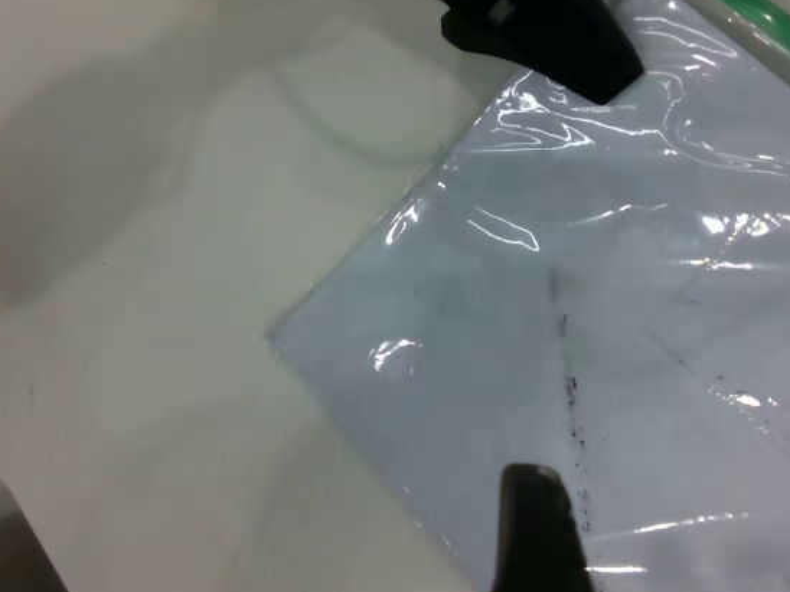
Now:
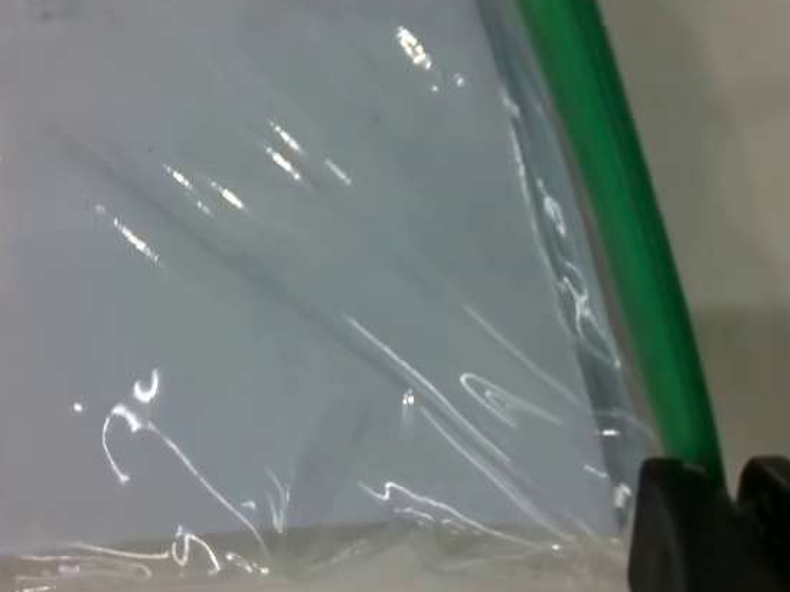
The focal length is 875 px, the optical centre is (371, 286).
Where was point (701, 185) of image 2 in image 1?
out of view
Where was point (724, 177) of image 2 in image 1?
out of view
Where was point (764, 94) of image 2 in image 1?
out of view
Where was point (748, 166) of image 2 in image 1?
out of view
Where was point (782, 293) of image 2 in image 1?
out of view
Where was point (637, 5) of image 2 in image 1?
out of view
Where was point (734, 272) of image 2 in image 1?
out of view
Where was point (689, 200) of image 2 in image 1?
out of view
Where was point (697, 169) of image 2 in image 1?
out of view
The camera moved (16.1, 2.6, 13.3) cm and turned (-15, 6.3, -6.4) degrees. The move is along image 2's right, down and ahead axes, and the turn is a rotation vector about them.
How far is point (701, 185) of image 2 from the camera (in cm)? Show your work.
Same point in image 1: out of view, so can't triangulate
Depth by eye ≈ 17.8 cm
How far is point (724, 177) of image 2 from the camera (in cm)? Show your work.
Same point in image 1: out of view, so can't triangulate
Depth by eye ≈ 17.7 cm
